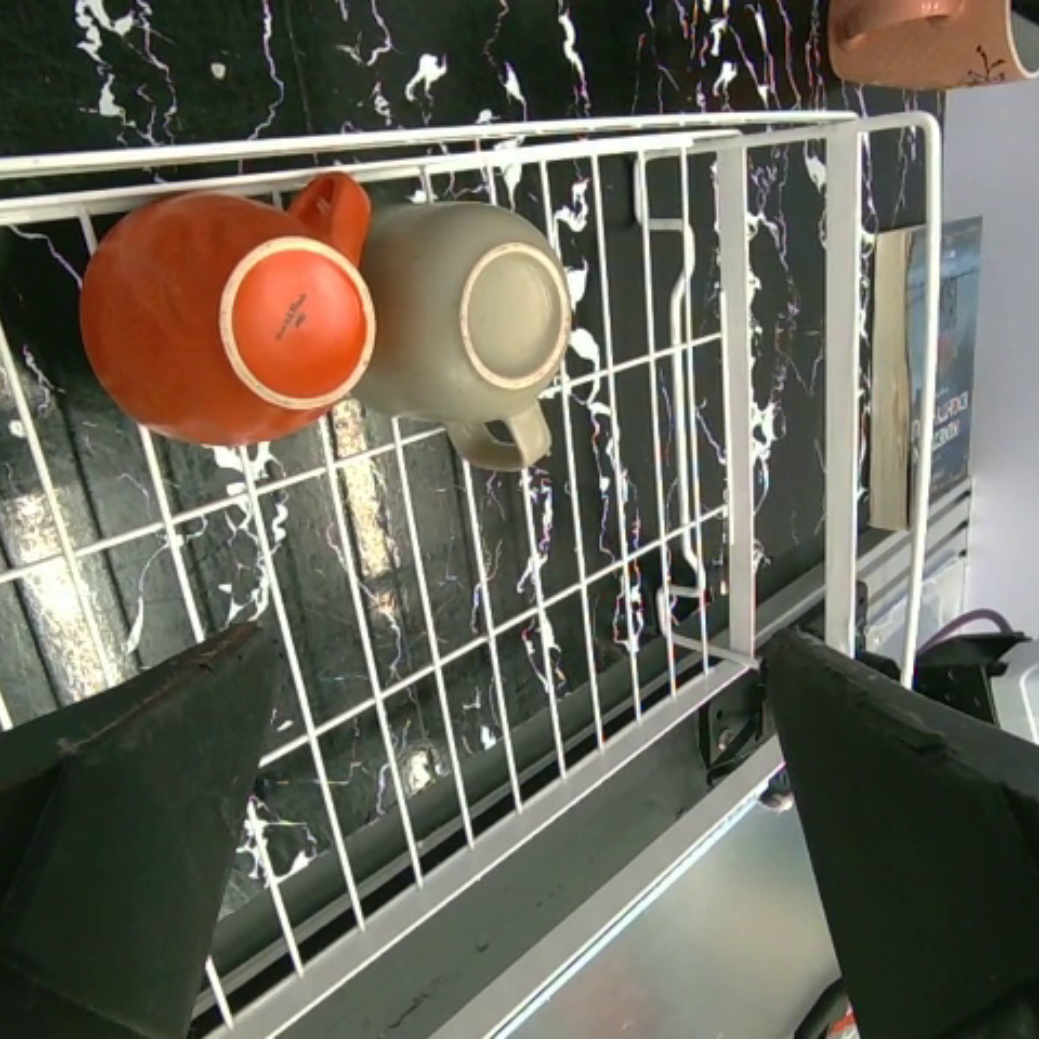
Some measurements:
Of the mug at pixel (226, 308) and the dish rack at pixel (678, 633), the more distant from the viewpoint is the dish rack.
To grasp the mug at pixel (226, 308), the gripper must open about 7.1 centimeters.
